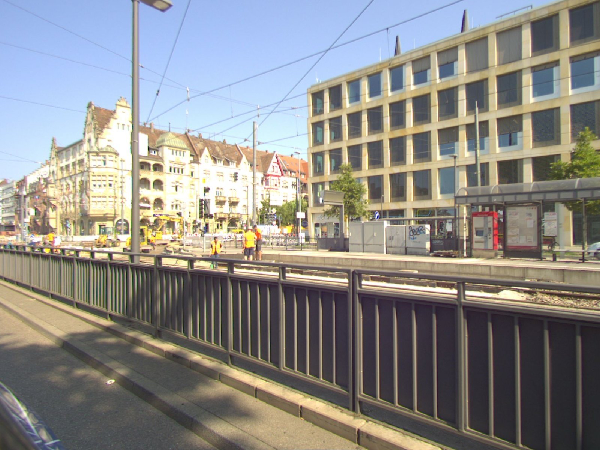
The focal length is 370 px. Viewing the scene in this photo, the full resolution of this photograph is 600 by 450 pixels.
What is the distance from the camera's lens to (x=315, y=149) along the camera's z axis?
46.6 metres

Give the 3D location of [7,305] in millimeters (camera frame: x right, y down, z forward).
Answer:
(-5321, 1427, 7126)

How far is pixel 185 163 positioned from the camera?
252 ft

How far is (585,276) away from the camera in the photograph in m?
10.0

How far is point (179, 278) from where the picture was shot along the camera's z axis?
9433mm

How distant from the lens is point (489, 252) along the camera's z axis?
602 inches

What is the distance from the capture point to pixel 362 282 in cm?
1176

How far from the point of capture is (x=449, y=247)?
1720cm

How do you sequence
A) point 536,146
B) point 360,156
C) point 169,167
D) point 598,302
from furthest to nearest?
1. point 169,167
2. point 360,156
3. point 536,146
4. point 598,302

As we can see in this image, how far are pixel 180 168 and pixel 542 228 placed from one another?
233ft

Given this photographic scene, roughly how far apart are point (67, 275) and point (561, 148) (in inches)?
1328

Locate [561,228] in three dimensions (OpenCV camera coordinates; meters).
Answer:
(10.14, 0.13, 13.95)

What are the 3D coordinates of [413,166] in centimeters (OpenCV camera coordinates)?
(1160, -578, 3738)

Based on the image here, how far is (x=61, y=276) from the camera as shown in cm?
694

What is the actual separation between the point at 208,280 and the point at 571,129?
31910 mm

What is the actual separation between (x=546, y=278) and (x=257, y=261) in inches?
472

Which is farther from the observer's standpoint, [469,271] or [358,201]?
[358,201]

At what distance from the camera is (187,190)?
7716 cm

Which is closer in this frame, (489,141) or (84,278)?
(84,278)

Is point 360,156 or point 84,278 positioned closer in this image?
point 84,278

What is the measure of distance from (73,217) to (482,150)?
74.4m

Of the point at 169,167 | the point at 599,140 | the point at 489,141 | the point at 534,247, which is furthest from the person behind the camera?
the point at 169,167

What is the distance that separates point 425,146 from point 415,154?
1.20 metres
